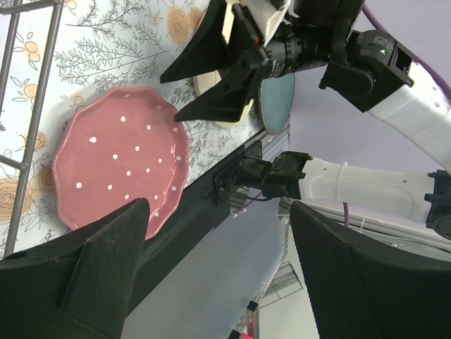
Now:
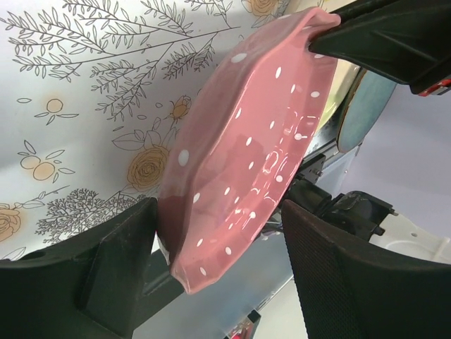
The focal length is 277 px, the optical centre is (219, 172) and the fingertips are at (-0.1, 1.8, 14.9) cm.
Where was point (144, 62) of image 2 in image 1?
[120, 74]
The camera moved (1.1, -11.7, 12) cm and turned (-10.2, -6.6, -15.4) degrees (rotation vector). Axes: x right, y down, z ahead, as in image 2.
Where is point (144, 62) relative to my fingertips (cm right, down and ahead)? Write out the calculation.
In image 1: (120, 74)
Lens distortion: small
With the camera's turn undone = (120, 74) rotated by (10.2, 6.6, 15.4) degrees = (185, -2)
Parallax in y = -2 - 62 = -64 px
Pixels from centre = -2 - 172 = -174 px
Depth = (focal length · move down - pixels from centre · move ahead) / parallax = (277 · (-11.7) - (-174) · 12) / (-64) = (-3240.9 - (-2088)) / (-64) = -1152.9 / (-64) = 18.0 cm
Right of the camera = (x - centre x) · depth / focal length = (144 - 219) · 18.0 / 277 = -4.9 cm
Down from the camera = (y - centre y) · depth / focal length = (62 - 172) · 18.0 / 277 = -7.1 cm
Offset = (right, down, depth) - fingertips = (-4.9, -7.1, 18.0) - (-0.1, 1.8, 14.9) = (-4.8, -8.9, 3.1) cm
Between the fingers? no
